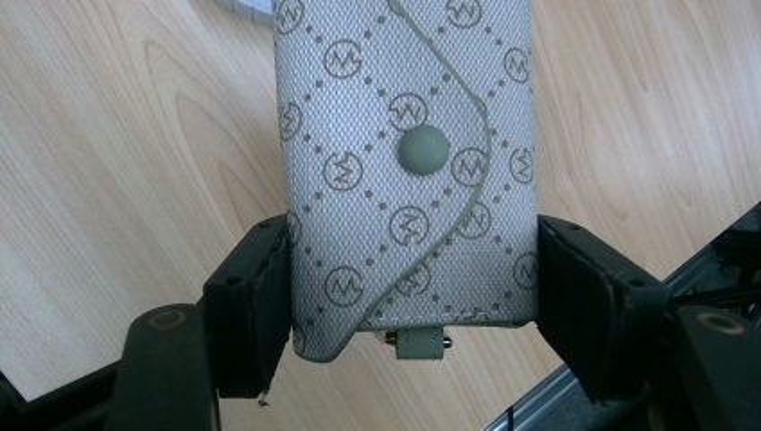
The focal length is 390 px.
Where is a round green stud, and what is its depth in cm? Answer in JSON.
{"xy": [424, 146], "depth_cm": 8.0}
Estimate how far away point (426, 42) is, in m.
0.081
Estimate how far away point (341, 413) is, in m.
0.227
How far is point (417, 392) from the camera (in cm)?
24.2
